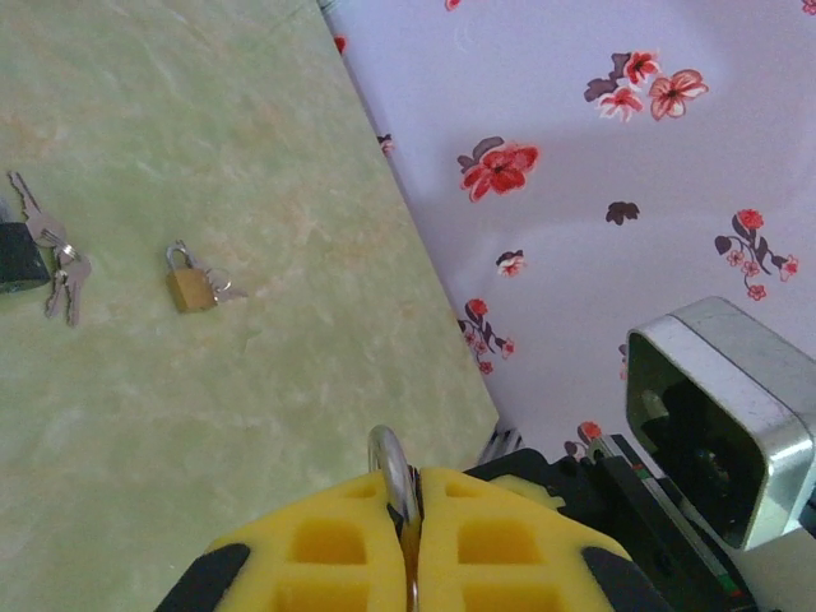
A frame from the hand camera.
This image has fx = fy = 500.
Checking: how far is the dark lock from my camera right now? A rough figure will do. Approx. 21 cm
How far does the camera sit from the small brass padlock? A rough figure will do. Approx. 29 cm
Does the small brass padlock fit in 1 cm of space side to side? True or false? False
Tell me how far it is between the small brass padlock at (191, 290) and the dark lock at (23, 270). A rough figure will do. Approx. 9 cm
